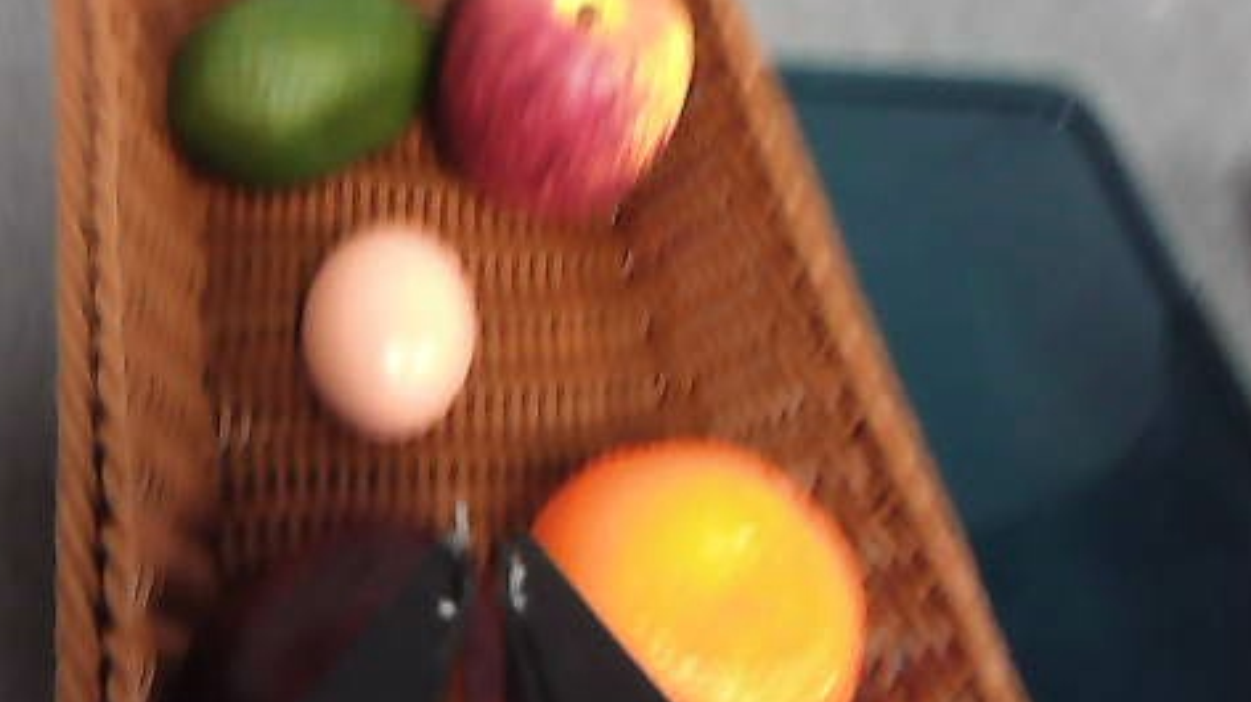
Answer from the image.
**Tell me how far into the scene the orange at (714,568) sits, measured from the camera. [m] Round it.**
About 0.26 m from the camera.

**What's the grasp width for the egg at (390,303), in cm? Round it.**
About 4 cm across.

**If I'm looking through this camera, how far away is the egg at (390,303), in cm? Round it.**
Looks like 30 cm.

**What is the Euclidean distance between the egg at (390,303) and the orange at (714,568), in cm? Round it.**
Close to 10 cm.

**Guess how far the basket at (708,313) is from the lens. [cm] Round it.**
About 34 cm from the camera.

